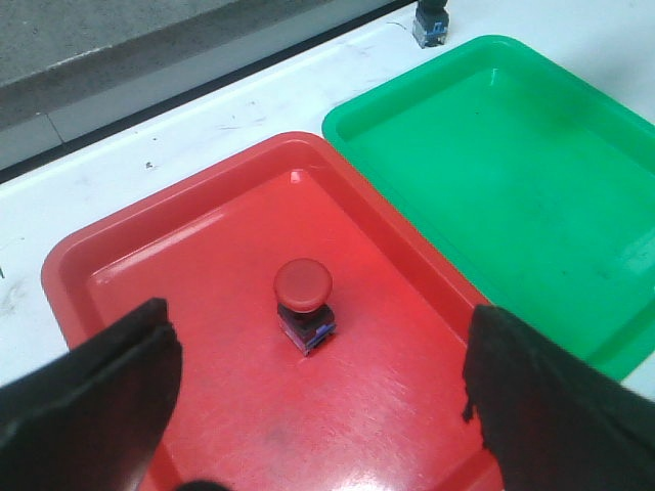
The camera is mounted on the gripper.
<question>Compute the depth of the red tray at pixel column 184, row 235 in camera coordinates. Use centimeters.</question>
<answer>43.9 centimeters</answer>
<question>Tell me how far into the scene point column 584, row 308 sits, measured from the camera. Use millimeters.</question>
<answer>391 millimeters</answer>
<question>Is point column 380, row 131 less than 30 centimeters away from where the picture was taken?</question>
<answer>no</answer>
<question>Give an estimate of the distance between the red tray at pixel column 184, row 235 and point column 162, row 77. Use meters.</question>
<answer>0.179 meters</answer>
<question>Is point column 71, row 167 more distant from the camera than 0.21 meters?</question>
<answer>yes</answer>
